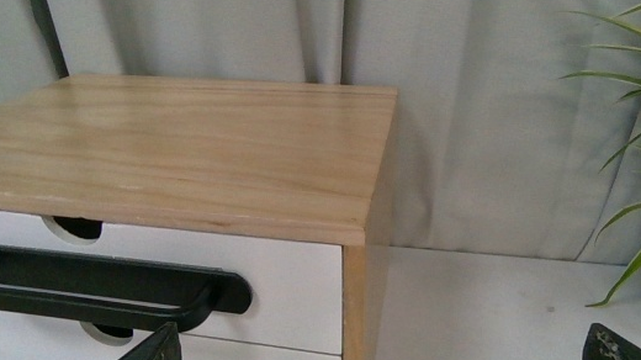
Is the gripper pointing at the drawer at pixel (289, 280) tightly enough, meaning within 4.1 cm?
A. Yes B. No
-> B
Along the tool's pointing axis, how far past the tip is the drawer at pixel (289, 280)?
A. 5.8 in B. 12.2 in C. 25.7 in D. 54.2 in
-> A
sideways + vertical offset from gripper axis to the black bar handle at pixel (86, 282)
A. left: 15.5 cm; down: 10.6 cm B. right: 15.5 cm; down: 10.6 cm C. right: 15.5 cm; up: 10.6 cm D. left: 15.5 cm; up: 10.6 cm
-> A
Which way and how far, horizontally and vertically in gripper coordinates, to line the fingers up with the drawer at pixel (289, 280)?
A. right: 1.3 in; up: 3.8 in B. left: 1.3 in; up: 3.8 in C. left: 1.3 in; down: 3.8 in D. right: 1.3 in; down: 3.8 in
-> C
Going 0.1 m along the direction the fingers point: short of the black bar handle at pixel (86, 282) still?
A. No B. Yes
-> B
